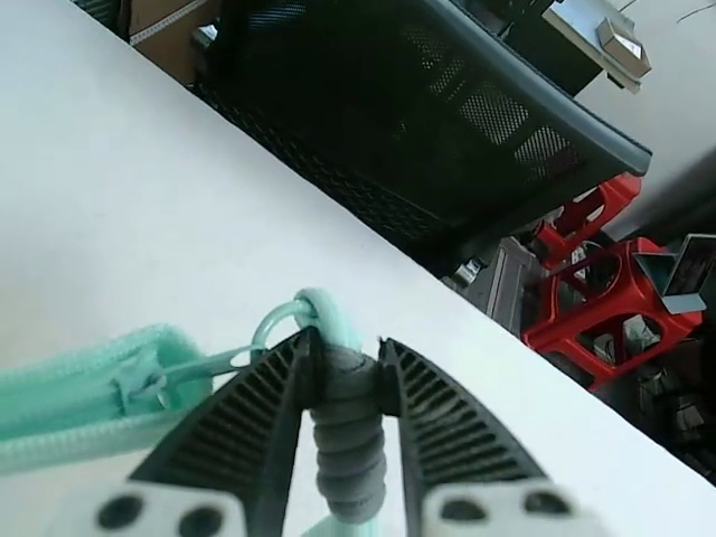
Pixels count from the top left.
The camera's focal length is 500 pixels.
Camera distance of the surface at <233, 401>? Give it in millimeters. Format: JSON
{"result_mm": 106}
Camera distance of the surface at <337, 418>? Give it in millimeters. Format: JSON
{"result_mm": 132}
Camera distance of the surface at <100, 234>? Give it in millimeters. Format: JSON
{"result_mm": 308}
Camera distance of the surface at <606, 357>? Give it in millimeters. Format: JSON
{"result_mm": 1535}
